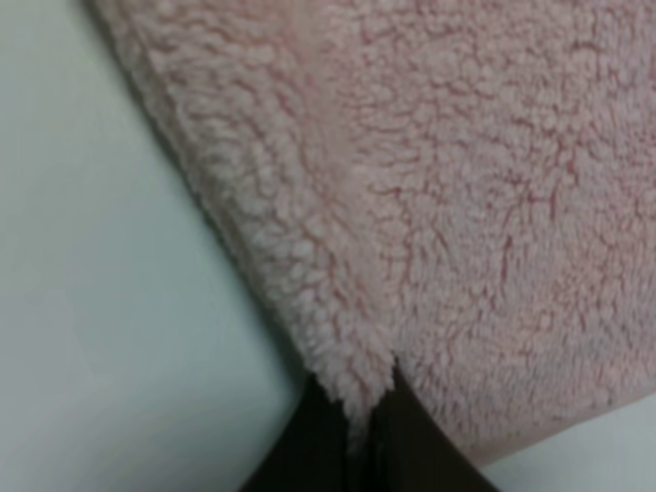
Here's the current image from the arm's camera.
[request] distance from camera to the point at (197, 100) (inches)?
[reply] That's 3.4 inches.
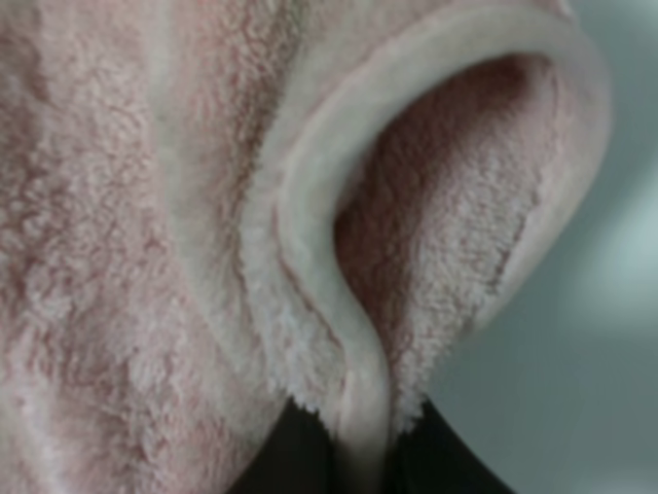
[request] distance from camera to the point at (636, 401) (inches)?
[reply] That's 5.9 inches.
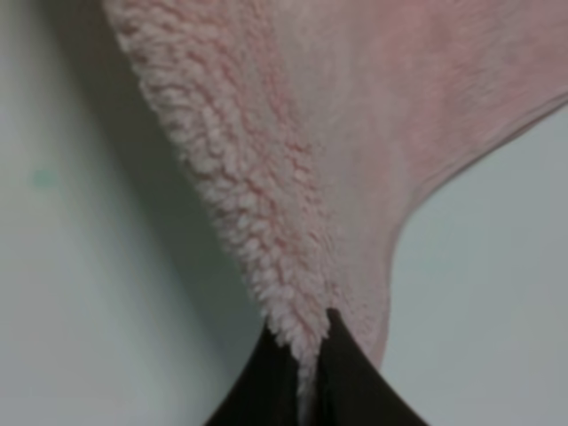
[request] distance from camera to the point at (402, 285) (inches)?
[reply] That's 10.5 inches.
